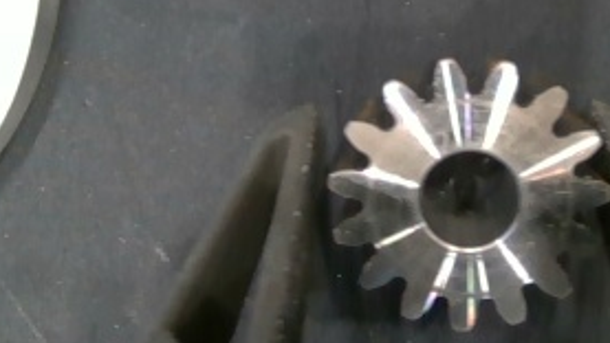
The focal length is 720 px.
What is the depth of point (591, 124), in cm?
12.6
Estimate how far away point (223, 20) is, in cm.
13.0
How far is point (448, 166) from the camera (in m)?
0.11
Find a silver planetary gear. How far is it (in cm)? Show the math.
Position in the image: (472, 192)
Edges: (413, 317), (516, 69)
Apparent span = sqrt((516 - 413)**2 + (317 - 69)**2) = 269 px
Physical span ~ 4.2 cm
Depth = focal length * physical span / apparent span = 720 * 4.2 / 269 = 11.2 cm
